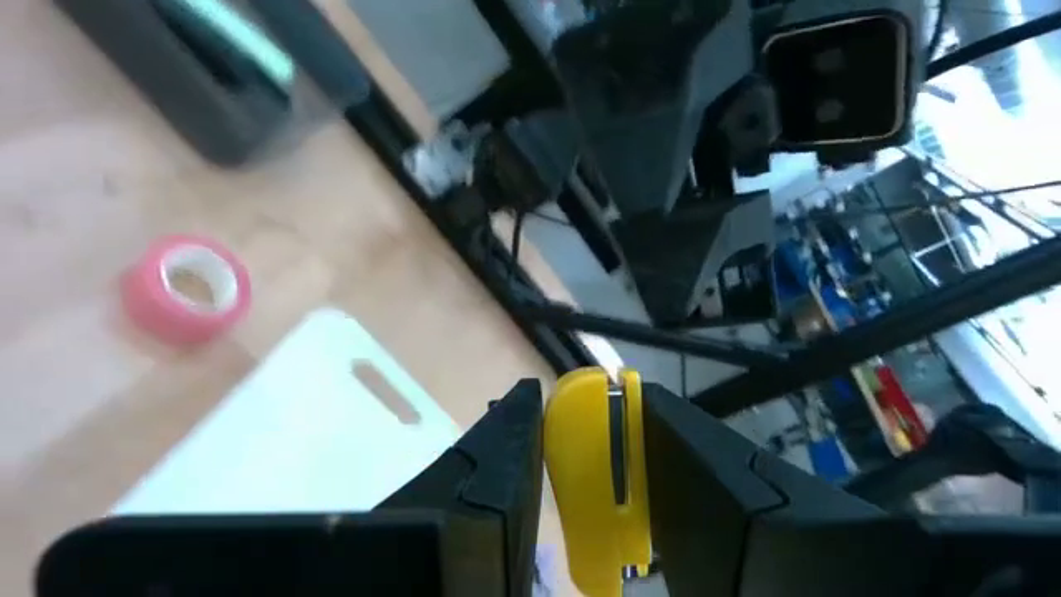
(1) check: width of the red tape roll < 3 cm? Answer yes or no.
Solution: no
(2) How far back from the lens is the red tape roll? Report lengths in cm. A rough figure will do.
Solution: approx. 30 cm
